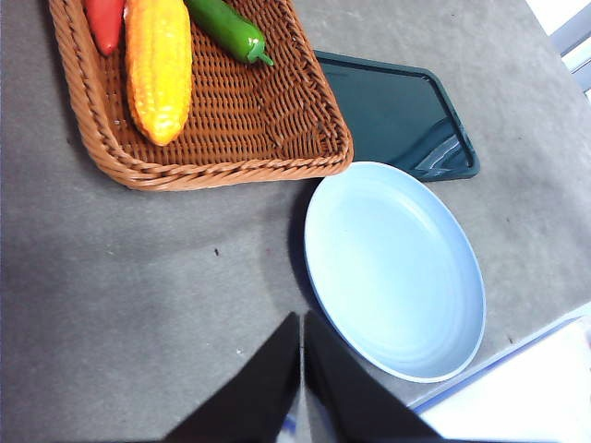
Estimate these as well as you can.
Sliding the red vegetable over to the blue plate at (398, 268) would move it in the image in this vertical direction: down.
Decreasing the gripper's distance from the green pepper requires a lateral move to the left.
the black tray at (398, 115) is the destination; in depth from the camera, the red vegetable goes farther
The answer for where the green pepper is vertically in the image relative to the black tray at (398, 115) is up.
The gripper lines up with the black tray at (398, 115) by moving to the right.
